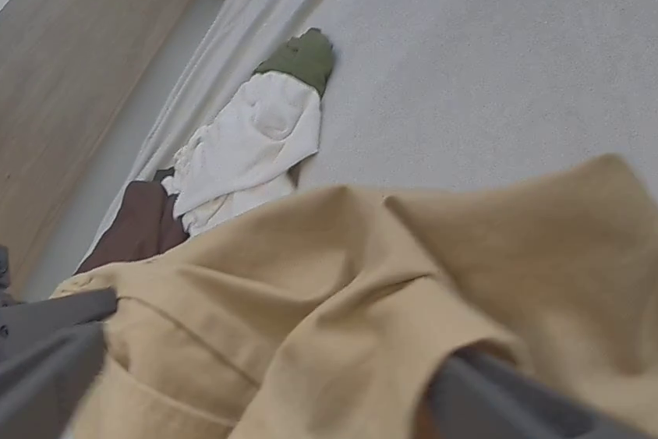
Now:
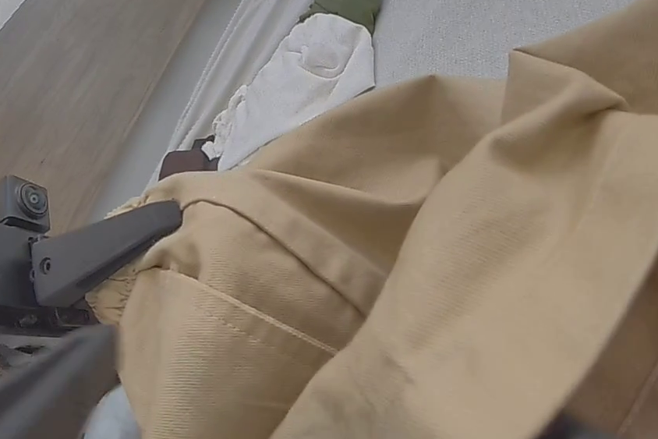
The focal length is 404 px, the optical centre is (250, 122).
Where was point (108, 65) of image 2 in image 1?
[77, 82]
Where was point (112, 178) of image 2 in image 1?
[76, 197]
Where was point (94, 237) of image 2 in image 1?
[45, 314]
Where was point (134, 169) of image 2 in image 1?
[97, 190]
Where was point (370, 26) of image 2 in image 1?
[321, 88]
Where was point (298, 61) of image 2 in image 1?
[251, 120]
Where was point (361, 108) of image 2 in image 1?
[283, 210]
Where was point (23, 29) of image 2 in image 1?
out of view
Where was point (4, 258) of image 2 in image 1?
out of view
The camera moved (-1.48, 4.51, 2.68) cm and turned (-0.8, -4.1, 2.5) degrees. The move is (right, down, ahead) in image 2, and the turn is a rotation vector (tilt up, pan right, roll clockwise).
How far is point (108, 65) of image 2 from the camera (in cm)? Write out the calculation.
In image 1: (77, 82)
Lens distortion: too large to triangulate
Estimated depth ≈ 92.7 cm
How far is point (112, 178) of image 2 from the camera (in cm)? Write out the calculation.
In image 1: (76, 197)
Lens distortion: too large to triangulate
Estimated depth ≈ 87.2 cm
